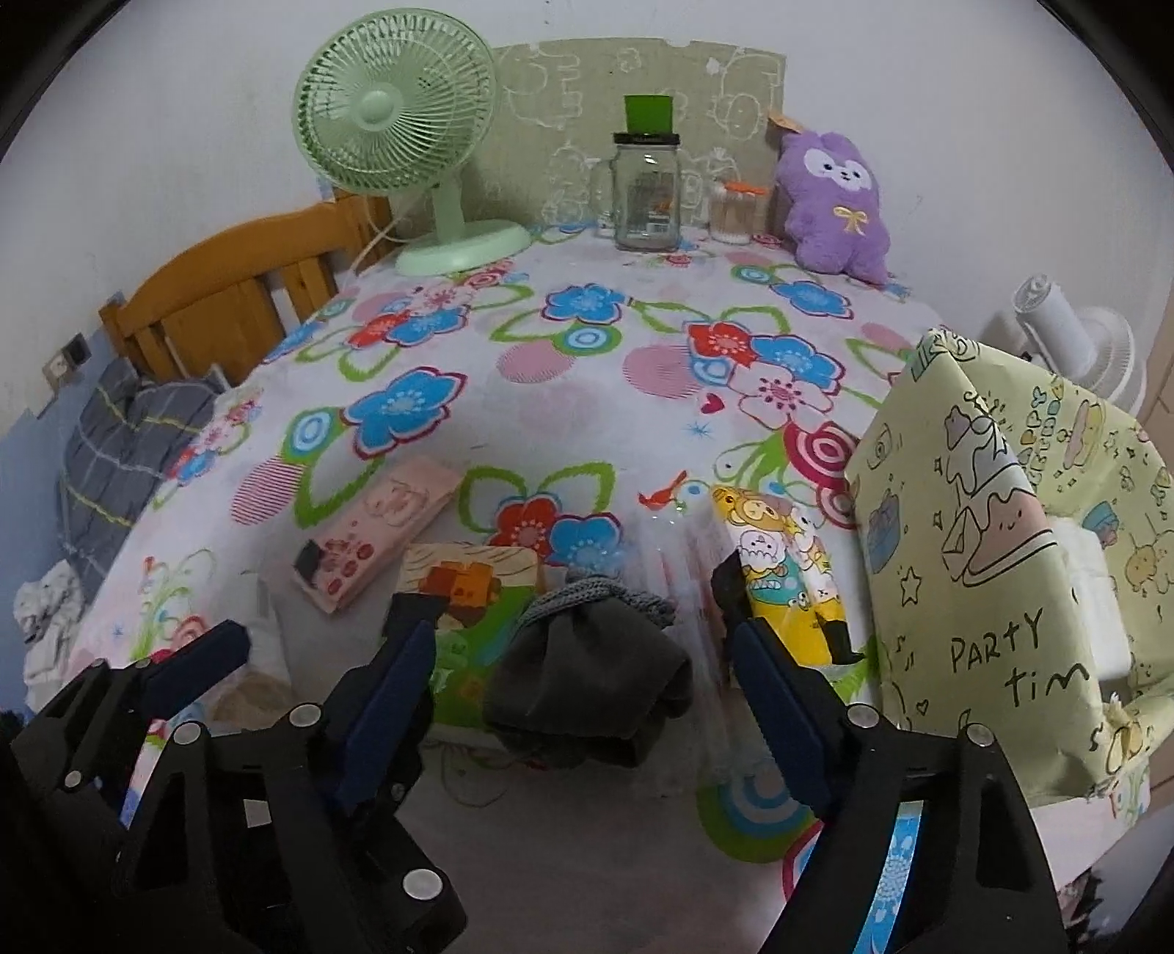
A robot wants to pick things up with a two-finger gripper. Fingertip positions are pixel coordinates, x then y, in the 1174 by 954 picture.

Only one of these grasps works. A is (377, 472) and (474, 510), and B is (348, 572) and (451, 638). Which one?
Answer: A

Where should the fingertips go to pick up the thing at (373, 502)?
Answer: [[362, 493], [436, 537]]

